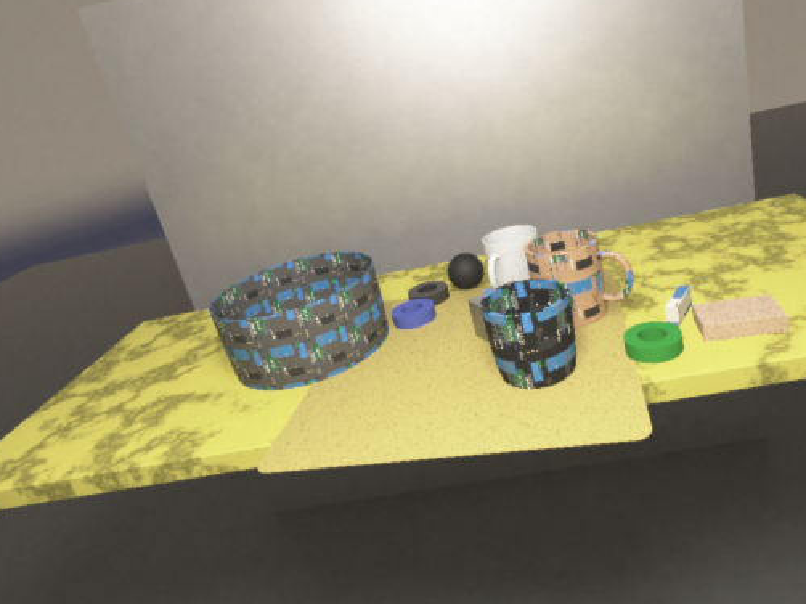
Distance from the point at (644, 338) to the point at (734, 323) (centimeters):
9.6
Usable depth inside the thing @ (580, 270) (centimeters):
10.0
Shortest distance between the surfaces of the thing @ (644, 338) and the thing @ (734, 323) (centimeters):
2.3
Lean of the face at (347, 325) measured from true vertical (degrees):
2
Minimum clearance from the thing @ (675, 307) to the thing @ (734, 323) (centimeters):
1.1
